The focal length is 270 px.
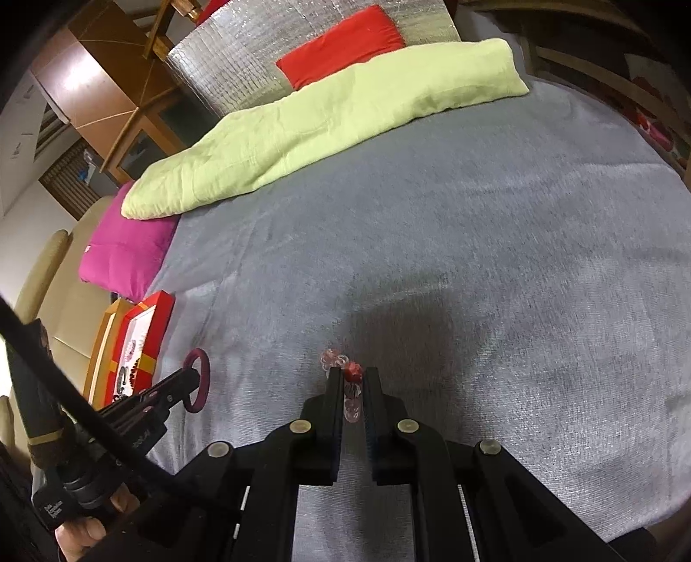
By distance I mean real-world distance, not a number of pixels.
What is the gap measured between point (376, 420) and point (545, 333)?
123 mm

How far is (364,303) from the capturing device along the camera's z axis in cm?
20.3

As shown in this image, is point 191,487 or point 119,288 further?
point 119,288

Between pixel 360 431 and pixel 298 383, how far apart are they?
0.207ft

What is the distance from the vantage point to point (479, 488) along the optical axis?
46mm

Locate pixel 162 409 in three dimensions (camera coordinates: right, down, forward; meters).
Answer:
(-0.124, 0.082, 0.132)

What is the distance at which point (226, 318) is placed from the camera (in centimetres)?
28.4

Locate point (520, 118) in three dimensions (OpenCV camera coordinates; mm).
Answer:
(233, -229, 255)

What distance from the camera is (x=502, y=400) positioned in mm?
119

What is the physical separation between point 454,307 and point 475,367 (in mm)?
44

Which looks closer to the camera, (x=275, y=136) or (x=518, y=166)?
(x=518, y=166)

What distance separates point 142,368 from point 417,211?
1.376 feet

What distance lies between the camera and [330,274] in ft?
0.78

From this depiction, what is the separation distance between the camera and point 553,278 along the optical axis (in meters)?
0.14

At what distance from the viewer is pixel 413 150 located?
0.983 feet

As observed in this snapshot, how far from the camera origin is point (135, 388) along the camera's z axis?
27.5 cm

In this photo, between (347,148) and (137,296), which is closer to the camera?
(347,148)
